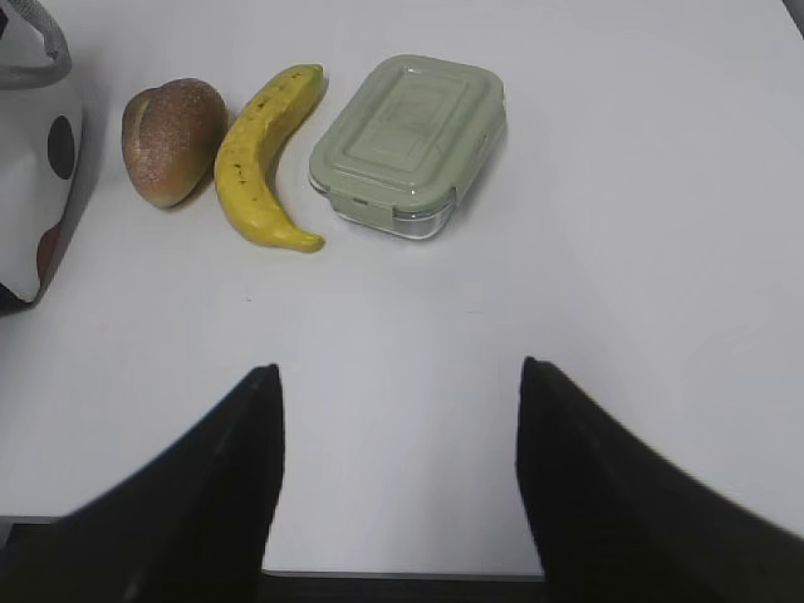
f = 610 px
Right or left: which way to slide the gripper toward the lunch box at (410, 141)? Tell me briefly. I'd say right.
How far forward of the tool tip is the banana at (266, 157), along the tool axis? Tell me briefly. Around 14.7 in to go.
I want to know the distance between the gripper fingertips and the bread at (171, 138). Tell me briefly. It's 15.2 in.
With respect to the gripper, is the banana at (266, 157) located on the left or on the right? Tell me briefly. For the banana at (266, 157), it's left.
I'd like the distance from the camera to the lunch box at (410, 141). Tell me briefly. That's 16.2 in.
